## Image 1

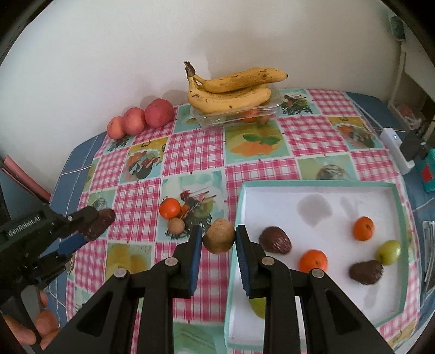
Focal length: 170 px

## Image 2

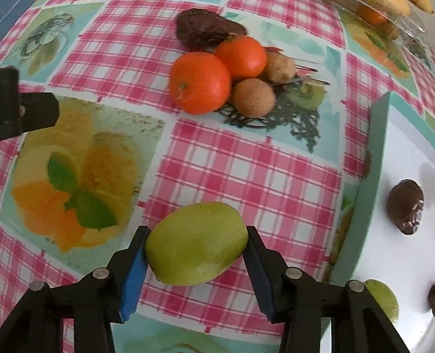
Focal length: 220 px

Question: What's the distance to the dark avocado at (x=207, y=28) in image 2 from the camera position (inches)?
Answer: The camera is 5.2 inches from the dark avocado at (x=207, y=28) in image 2.

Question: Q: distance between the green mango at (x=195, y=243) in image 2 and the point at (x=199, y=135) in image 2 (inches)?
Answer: roughly 2.9 inches

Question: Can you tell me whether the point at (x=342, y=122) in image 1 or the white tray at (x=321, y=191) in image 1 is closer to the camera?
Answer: Closer: the white tray at (x=321, y=191) in image 1

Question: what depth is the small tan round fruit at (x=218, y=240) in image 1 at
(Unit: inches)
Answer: That's 4.4 inches.

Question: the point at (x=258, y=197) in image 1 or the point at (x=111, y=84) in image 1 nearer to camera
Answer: The point at (x=258, y=197) in image 1 is closer to the camera.

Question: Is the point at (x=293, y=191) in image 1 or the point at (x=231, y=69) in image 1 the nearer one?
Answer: Going with the point at (x=293, y=191) in image 1.

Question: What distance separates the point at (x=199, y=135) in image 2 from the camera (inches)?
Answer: About 5.6 inches from the camera.

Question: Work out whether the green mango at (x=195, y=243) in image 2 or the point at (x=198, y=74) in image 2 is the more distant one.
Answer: That's the point at (x=198, y=74) in image 2.

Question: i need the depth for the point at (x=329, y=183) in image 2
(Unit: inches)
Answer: The camera is 5.7 inches from the point at (x=329, y=183) in image 2.

